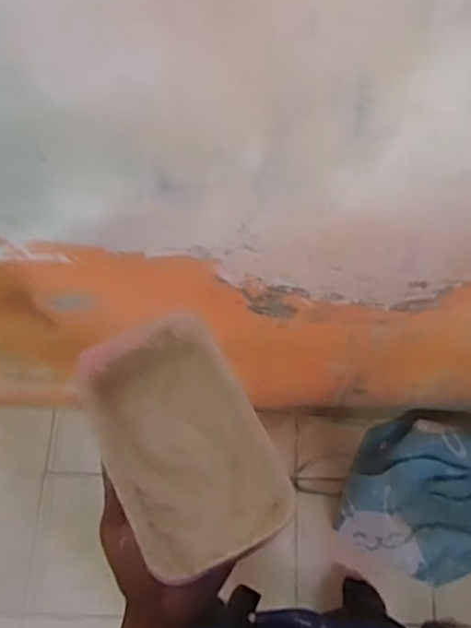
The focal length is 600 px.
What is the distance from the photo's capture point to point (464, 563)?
4.589ft

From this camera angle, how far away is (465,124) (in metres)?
0.49

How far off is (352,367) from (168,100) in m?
0.96

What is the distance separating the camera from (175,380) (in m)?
0.53

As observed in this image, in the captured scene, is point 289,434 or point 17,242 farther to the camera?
point 289,434

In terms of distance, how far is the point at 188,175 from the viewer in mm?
592

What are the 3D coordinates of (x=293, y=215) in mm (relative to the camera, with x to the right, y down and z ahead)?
(64, -108, 656)

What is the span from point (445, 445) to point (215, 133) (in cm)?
113.7

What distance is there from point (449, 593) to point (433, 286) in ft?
2.99

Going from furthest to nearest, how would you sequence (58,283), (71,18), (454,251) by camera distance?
(58,283) → (454,251) → (71,18)

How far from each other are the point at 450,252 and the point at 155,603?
1.651 feet

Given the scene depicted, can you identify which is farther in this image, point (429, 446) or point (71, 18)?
point (429, 446)

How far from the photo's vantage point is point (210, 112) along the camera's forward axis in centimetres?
49.8

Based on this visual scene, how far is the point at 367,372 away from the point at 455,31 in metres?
1.00

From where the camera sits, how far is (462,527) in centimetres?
141.4

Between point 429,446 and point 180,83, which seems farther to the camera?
point 429,446

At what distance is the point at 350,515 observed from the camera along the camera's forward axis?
1406 mm

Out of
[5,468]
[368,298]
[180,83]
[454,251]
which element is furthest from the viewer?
[5,468]

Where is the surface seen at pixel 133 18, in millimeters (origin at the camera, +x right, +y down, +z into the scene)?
(-70, -201, 410)

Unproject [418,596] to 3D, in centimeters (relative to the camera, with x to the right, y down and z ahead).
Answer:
(41.7, 64.0, 136.7)

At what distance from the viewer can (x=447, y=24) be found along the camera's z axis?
0.40 m

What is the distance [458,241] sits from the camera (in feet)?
2.28

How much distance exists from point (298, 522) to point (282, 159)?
3.532ft
